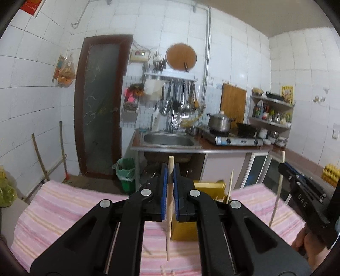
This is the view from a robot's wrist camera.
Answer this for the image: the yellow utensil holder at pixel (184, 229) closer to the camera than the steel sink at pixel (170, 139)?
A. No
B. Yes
B
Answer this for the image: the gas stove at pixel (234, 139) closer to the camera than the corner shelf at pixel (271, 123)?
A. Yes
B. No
A
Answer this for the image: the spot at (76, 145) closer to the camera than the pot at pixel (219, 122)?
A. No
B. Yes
A
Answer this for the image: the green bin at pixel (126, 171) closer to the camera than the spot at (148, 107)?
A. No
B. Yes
B
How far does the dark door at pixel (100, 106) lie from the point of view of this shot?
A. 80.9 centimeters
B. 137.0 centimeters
B
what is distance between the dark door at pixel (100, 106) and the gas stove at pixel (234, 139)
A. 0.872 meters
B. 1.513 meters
B
